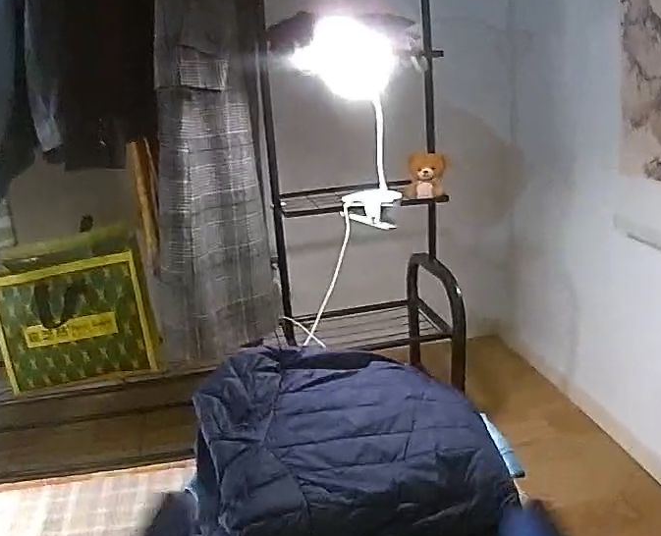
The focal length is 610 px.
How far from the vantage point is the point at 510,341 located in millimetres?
1824

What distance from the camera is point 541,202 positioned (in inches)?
60.79

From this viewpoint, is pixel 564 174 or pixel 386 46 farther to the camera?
pixel 564 174

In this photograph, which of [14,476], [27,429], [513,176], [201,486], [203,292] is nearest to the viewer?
[201,486]

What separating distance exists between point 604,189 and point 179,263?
0.897m

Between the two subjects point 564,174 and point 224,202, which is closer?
point 224,202

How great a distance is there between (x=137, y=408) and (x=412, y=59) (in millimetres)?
1054

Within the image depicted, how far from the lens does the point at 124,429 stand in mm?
1399

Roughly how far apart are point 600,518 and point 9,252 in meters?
1.338

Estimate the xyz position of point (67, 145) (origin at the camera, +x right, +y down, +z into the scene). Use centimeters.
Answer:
(-43.7, -21.3, 93.4)

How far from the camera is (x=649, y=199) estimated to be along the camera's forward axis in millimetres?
1063

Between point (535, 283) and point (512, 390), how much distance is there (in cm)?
31.2

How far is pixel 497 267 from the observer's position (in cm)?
180.6

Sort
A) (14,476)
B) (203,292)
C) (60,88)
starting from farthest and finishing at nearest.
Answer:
(14,476)
(203,292)
(60,88)

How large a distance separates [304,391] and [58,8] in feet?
2.440

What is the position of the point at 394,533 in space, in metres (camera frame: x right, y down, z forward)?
(0.054, 0.224, 0.476)

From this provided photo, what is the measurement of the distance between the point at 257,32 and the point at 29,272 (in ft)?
2.124

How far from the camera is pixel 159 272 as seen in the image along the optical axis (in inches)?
45.98

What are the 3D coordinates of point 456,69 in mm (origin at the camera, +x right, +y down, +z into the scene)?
(346, -565, 1619)

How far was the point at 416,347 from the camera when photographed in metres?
1.606

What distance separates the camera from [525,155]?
1.603 metres

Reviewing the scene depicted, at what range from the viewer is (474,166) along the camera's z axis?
170.8 centimetres

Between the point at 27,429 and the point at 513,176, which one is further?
the point at 513,176
